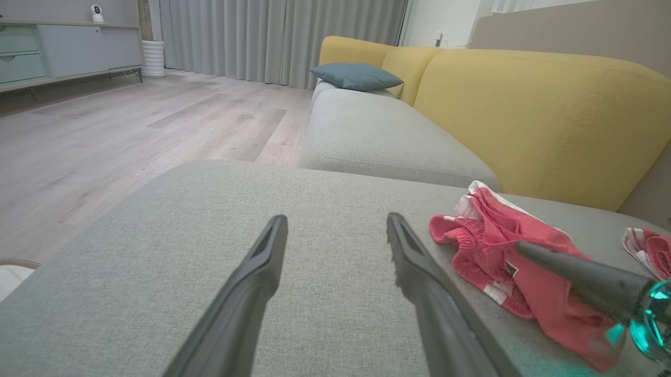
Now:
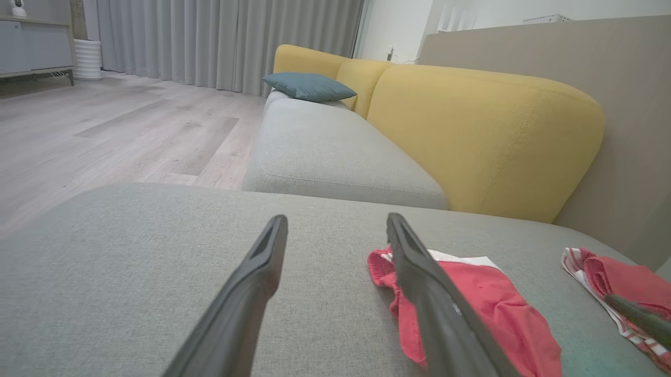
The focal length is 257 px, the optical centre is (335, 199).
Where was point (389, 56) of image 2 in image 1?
[437, 42]
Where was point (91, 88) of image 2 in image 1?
[157, 85]
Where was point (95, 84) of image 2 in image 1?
[160, 81]
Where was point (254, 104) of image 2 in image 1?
[300, 97]
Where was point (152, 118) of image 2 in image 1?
[210, 110]
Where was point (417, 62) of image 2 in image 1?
[469, 46]
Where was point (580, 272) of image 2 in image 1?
[641, 252]
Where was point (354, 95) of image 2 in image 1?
[401, 83]
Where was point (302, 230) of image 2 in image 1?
[364, 199]
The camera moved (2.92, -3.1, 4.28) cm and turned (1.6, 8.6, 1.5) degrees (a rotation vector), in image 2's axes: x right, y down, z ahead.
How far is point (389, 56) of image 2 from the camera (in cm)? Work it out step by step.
Match in image 1: (437, 42)
Lens distortion: small
Corrected for the turn = (437, 42) rotated by (-1.6, -8.6, -1.5) degrees = (390, 56)
Shift in x = 390 − 389 = 1 px, too small to triangulate
Depth ≈ 217.4 cm
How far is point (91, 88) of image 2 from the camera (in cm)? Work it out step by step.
Match in image 1: (157, 85)
Lens distortion: too large to triangulate
Depth ≈ 214.0 cm
